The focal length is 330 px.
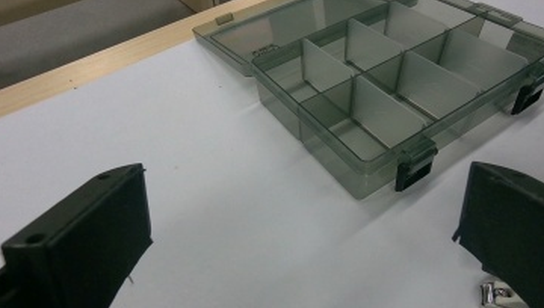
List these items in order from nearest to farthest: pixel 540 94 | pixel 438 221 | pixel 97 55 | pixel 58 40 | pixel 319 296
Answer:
pixel 319 296, pixel 438 221, pixel 540 94, pixel 97 55, pixel 58 40

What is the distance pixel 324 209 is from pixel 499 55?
168mm

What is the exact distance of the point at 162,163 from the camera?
0.252 m

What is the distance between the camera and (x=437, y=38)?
25.3 cm

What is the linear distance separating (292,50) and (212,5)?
1.647 m

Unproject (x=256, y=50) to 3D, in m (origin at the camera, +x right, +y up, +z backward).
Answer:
(-0.015, 0.097, -0.307)

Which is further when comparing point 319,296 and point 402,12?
point 402,12

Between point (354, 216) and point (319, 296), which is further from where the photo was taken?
point (354, 216)

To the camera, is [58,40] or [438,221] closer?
[438,221]

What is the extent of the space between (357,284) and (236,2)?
419 millimetres

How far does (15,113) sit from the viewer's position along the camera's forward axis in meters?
0.311

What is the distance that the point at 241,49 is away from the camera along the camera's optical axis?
0.335 m

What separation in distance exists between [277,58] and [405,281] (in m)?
0.185

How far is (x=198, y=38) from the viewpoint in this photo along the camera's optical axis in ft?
1.167

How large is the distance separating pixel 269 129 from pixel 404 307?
15.6cm

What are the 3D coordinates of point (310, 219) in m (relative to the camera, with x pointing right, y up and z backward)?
(0.025, -0.042, -0.208)

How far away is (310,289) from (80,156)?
0.681ft

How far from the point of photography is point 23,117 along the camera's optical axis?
1.005ft

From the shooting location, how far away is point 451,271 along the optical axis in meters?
0.179

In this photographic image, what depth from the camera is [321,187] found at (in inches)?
8.79

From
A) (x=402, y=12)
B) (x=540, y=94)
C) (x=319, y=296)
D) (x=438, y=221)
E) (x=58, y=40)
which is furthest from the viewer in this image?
(x=58, y=40)

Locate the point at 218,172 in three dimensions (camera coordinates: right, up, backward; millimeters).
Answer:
(-39, -14, -241)

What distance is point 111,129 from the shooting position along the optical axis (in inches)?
11.16
